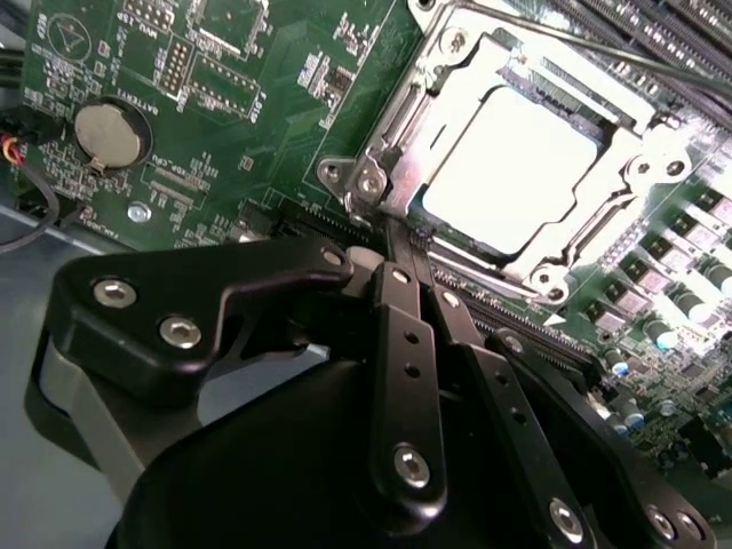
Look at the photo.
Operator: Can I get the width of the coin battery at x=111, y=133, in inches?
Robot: 0.9
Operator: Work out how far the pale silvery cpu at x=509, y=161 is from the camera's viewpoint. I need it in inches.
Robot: 5.3
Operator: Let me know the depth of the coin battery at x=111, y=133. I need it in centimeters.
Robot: 13.8
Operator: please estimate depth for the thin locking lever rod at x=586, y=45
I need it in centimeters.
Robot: 12.4
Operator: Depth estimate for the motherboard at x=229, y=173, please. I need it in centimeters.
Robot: 15.0
